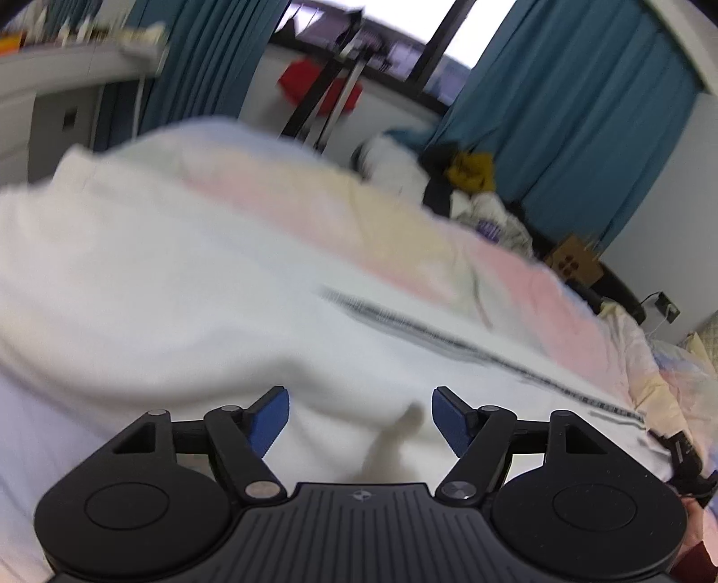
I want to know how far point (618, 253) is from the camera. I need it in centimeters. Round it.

Approx. 169 cm

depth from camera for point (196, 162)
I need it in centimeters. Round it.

Approx. 42 cm

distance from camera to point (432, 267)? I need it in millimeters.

Approx. 588 mm

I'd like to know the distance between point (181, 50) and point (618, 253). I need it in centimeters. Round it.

Approx. 284 cm

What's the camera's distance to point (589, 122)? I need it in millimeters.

Approx. 1353 mm

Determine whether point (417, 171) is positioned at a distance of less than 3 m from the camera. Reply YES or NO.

YES

